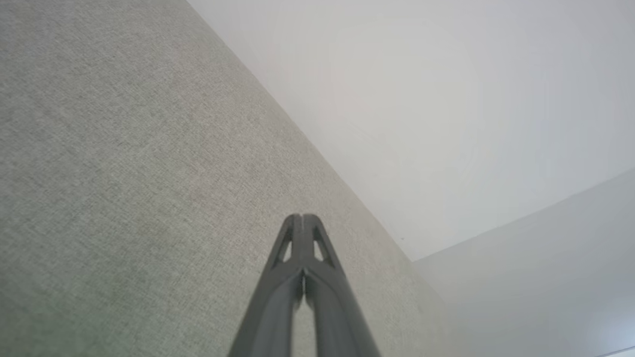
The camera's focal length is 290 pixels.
Input: I need to know: is the surface at <294, 158> over 0.15 m from the camera? (Y/N)
Output: Y
Input: Which object, the surface at <210, 209> or the surface at <407, 78>, has more distance to the camera?
Output: the surface at <407, 78>
Input: Distance of the surface at <550, 124> from the lens? Report lengths in m.
Output: 0.62 m
